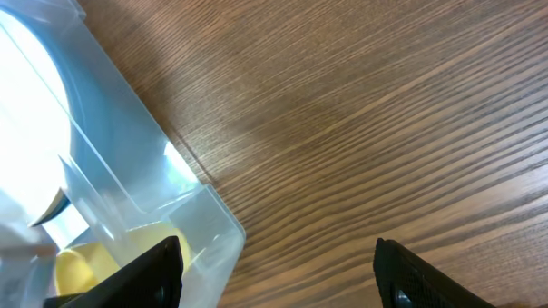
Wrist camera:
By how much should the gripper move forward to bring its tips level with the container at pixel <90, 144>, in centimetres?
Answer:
The approach depth from the fingertips to the container at pixel <90, 144> is about 15.1cm.
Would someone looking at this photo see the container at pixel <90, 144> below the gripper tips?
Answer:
No.
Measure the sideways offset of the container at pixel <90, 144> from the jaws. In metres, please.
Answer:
To line the gripper up with the container at pixel <90, 144>, it needs to move 0.166m to the left.
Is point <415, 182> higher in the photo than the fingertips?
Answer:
Yes.
